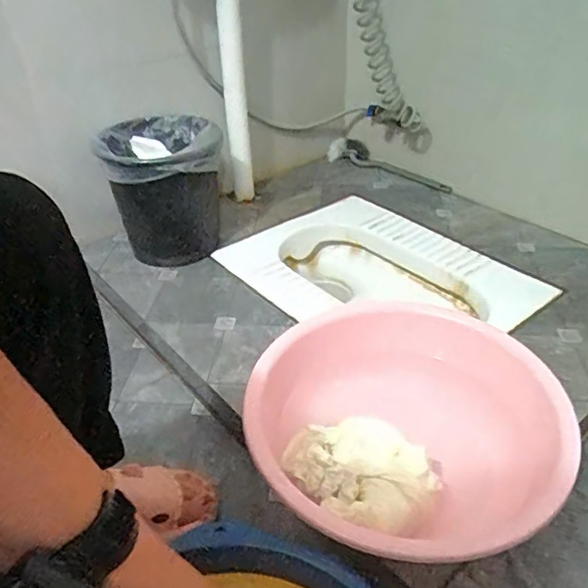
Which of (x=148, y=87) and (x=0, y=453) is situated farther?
(x=148, y=87)

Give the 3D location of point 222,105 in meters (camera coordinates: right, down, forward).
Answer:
(-0.158, -0.418, 1.196)

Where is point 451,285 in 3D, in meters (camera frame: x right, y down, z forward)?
(0.312, -0.016, 1.070)

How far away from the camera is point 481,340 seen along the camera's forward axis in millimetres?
717

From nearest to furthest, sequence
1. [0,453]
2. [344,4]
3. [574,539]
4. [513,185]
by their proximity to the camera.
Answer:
[0,453] < [574,539] < [513,185] < [344,4]

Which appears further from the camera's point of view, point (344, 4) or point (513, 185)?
point (344, 4)

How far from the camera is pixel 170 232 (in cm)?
107.6

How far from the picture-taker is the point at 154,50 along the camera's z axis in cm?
105.6

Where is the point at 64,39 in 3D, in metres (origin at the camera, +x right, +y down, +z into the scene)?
(-0.405, -0.451, 0.955)

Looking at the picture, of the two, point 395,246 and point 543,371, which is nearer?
point 543,371

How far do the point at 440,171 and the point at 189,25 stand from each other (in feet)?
2.151

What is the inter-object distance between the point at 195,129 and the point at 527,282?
0.728 metres

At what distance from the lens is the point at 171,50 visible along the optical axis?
1084mm

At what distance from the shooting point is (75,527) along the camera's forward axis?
1.101 feet

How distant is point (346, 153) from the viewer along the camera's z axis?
4.963 ft

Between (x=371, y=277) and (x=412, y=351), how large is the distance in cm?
46.7

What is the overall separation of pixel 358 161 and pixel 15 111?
2.839 feet

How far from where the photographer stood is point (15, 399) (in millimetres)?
323

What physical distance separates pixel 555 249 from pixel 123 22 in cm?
96.6

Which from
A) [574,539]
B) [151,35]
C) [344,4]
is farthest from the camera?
[344,4]

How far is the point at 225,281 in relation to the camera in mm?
1037

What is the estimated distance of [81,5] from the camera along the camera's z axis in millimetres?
956

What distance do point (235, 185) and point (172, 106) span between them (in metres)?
0.244
